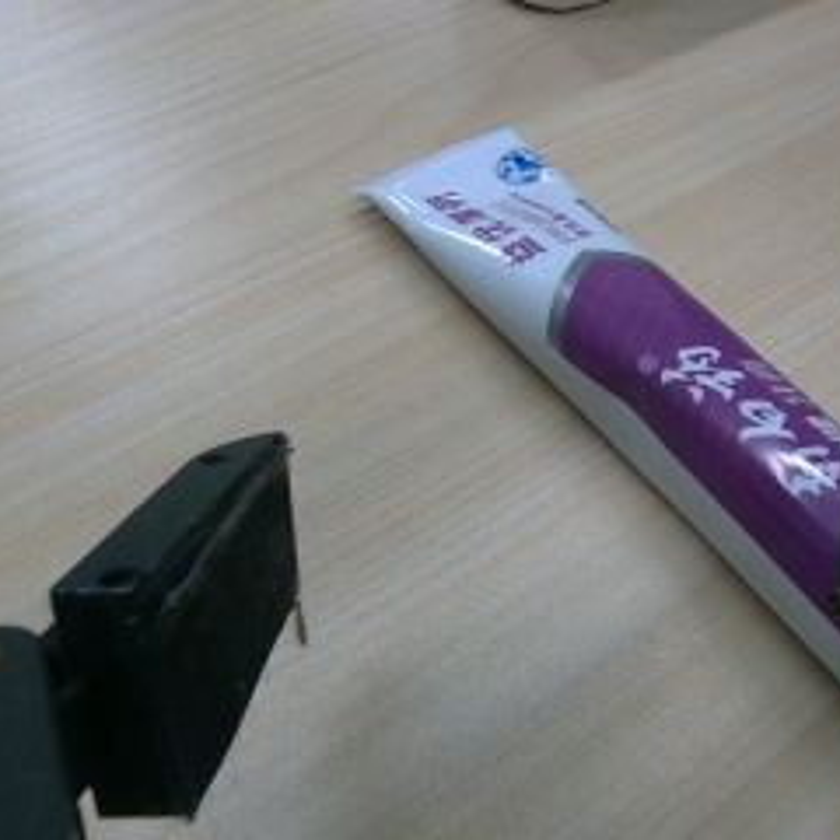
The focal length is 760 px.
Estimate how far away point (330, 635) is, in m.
0.129
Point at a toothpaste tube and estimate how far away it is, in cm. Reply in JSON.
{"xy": [705, 414], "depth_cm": 12.7}
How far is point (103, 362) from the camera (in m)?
0.161
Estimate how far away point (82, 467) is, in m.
0.146
